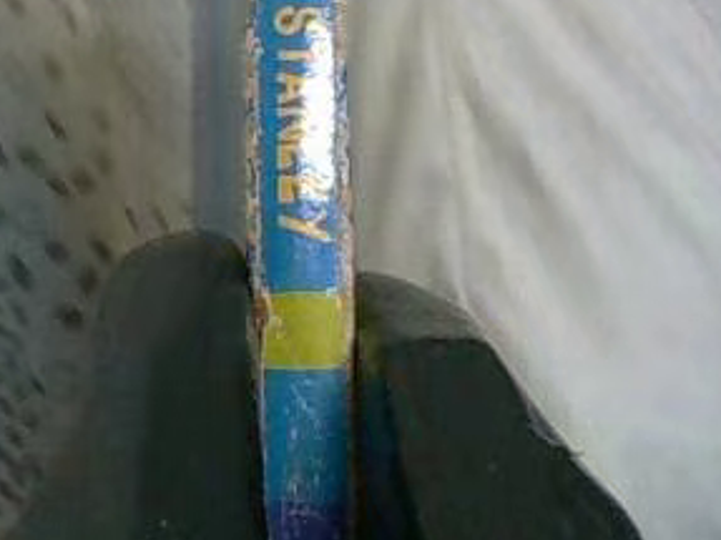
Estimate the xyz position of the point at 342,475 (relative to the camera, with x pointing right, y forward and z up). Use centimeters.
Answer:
(-0.1, 7.7, -1.5)

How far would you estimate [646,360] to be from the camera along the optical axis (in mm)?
306

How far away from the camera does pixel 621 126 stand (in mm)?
343

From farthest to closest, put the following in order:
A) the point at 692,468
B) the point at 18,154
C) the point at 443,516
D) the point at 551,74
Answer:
the point at 551,74
the point at 692,468
the point at 18,154
the point at 443,516

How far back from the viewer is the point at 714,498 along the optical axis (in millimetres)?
293

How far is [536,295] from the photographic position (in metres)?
0.318

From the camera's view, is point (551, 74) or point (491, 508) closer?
point (491, 508)

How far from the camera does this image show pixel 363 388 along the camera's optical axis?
0.078m

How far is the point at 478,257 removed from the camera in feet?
1.085

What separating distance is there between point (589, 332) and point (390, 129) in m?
0.109

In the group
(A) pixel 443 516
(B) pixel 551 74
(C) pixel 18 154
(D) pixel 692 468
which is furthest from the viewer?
(B) pixel 551 74

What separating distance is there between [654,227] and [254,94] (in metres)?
0.253

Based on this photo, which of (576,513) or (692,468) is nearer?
(576,513)

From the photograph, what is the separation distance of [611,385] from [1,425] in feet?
0.597

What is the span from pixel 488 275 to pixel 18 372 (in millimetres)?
172

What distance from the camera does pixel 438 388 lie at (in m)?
0.073

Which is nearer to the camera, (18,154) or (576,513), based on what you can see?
(576,513)

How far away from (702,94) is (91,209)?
217 mm

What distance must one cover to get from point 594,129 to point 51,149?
0.615 feet

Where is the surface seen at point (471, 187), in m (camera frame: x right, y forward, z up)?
(0.035, 0.342, 0.027)

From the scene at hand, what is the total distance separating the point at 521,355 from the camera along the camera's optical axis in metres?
0.310

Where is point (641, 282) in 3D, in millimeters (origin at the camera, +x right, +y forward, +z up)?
(82, 317, -3)

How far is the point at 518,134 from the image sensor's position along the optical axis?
0.345 metres
